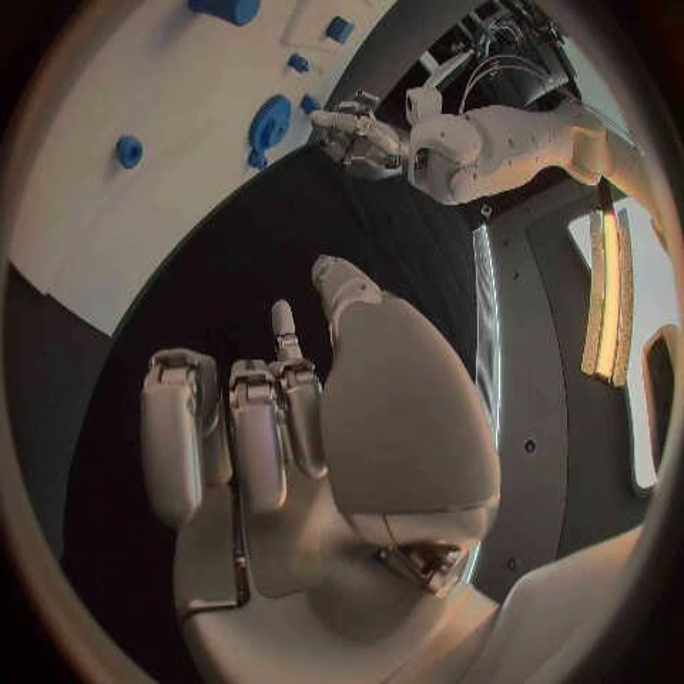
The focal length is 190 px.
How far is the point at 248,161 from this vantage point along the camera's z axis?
0.187 metres

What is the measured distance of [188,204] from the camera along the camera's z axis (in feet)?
0.474

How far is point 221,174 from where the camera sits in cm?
16.2

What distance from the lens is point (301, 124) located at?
8.87 inches

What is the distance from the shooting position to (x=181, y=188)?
0.121 metres
